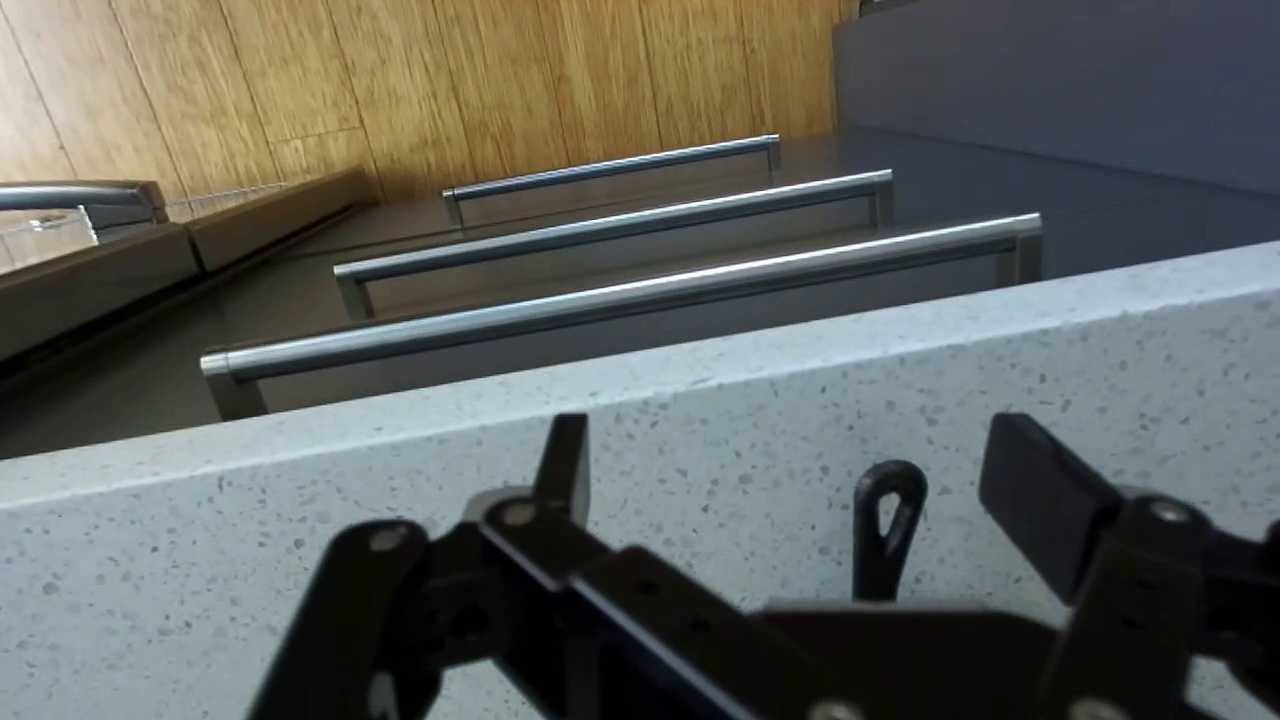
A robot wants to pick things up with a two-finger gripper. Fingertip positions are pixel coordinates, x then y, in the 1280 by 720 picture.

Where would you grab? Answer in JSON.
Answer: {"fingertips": [[821, 584], [929, 439]]}

